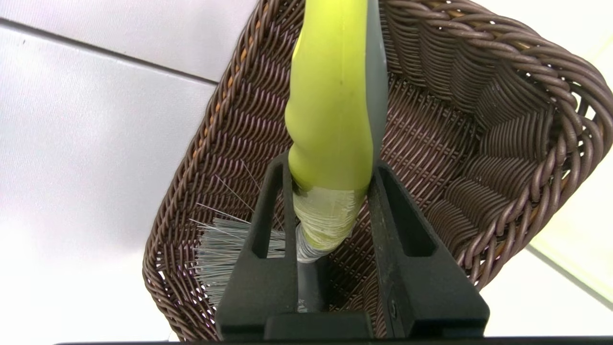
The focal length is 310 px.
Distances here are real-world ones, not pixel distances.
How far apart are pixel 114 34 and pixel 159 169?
0.107 meters

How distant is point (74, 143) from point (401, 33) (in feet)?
0.672

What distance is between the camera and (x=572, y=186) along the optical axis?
12.3 centimetres

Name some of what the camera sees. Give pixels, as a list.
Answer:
- brush (331,129)

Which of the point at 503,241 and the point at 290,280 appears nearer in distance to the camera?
the point at 290,280

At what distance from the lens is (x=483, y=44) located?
0.448ft

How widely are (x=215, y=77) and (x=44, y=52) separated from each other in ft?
0.325

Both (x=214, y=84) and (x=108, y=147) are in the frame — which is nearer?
(x=108, y=147)

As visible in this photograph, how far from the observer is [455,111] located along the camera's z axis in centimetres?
22.2

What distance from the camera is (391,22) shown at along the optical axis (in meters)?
0.177

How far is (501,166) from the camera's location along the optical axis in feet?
0.551

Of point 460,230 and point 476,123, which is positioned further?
point 476,123

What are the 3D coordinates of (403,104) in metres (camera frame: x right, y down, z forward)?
(0.077, -0.055, 0.242)

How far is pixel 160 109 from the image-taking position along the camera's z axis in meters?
0.211

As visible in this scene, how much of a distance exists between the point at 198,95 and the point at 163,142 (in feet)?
0.144

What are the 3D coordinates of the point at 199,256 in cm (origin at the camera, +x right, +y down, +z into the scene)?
(-9.7, 7.5, 28.0)

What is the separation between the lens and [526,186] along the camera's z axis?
13.2 centimetres

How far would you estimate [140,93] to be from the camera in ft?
0.636
